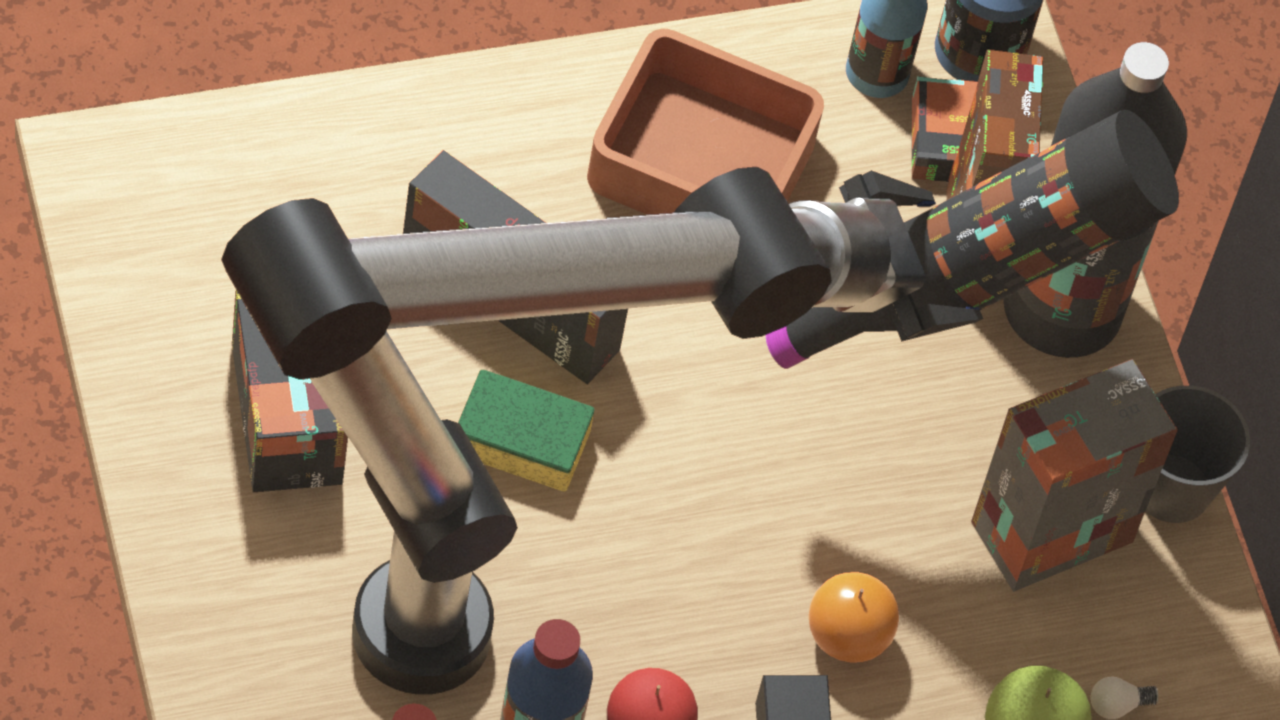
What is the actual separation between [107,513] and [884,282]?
600 millimetres

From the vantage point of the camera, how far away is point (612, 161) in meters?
3.539

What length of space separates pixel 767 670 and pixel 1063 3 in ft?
4.260

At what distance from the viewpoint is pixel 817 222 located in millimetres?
3086

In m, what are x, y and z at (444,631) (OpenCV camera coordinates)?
(-0.132, 0.183, 3.319)

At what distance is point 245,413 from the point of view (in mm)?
3421

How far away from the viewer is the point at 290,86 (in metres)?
3.600

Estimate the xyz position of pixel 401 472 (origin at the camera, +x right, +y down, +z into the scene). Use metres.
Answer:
(-0.150, 0.071, 3.093)

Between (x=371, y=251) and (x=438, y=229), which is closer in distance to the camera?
(x=371, y=251)

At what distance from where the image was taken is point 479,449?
343.4cm

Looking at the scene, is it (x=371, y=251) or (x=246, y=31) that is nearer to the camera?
(x=371, y=251)

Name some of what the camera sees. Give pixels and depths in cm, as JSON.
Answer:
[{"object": "box", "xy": [1073, 474], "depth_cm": 331.8}, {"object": "sponge", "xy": [526, 429], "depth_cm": 343.2}]

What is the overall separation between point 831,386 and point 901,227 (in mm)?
343

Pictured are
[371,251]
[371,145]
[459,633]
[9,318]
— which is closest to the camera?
[371,251]

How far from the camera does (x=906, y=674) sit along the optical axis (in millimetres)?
3399

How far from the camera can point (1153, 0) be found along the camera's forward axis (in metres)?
4.543

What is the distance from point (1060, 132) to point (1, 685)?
113.9cm

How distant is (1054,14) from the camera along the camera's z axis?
4523 mm
